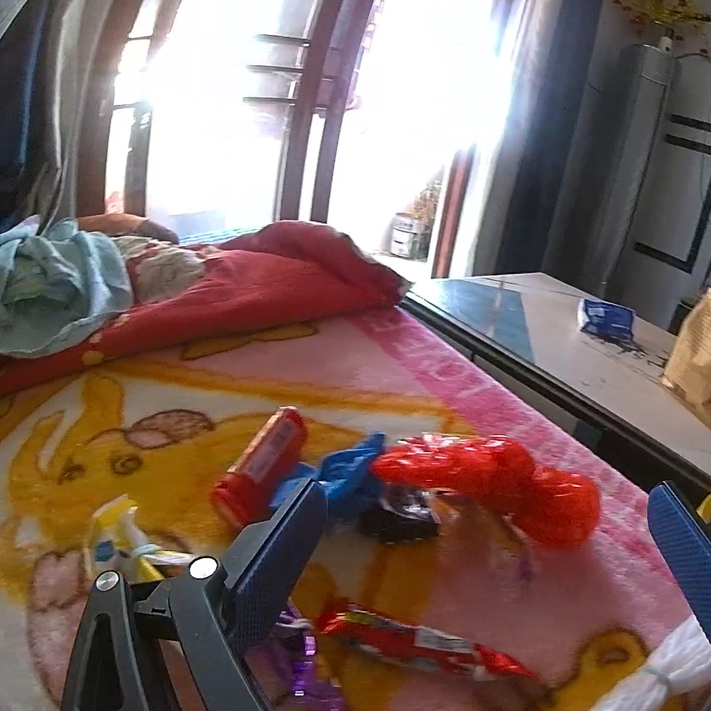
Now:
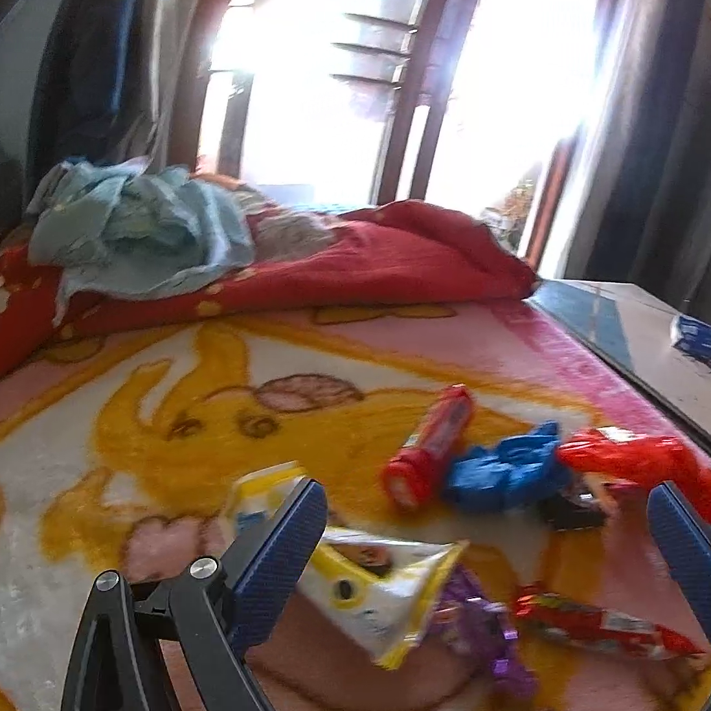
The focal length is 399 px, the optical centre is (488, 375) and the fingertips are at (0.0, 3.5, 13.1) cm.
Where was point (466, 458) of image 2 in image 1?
[293, 477]
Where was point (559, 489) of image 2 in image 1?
[378, 502]
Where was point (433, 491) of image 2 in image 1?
[256, 513]
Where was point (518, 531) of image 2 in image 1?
[343, 547]
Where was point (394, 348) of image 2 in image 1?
[251, 374]
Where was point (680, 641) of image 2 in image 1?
[502, 661]
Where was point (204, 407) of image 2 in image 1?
[86, 451]
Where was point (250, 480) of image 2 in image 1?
[101, 514]
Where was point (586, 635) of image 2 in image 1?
[400, 653]
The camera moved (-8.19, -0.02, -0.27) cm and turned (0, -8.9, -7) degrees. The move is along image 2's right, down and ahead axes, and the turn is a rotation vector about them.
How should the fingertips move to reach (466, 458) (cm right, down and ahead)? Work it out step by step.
In image 1: (293, 477)
Lens distortion: too large to triangulate
Estimated depth ≈ 24.0 cm
Right of the camera = (x − centre x) × depth ÷ focal length = (466 − 488) × 24.0 ÷ 399 = -1.3 cm
Down from the camera = (y − centre y) × depth ÷ focal length = (458 − 375) × 24.0 ÷ 399 = 5.0 cm
Offset = (right, down, depth) − fingertips = (-1.3, 5.0, 24.0) − (0.0, 3.5, 13.1) = (-1.3, 1.5, 10.9) cm
Would the fingertips close on that exact spot? no
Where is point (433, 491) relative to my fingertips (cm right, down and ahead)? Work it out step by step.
In image 1: (256, 513)
Lens distortion: too large to triangulate
Estimated depth ≈ 21.6 cm
Right of the camera ≈ -3.1 cm
Down from the camera ≈ 6.5 cm
Offset = (right, down, depth) − fingertips = (-3.1, 6.5, 21.6) − (0.0, 3.5, 13.1) = (-3.1, 3.0, 8.5) cm
Would the fingertips close on that exact spot? no
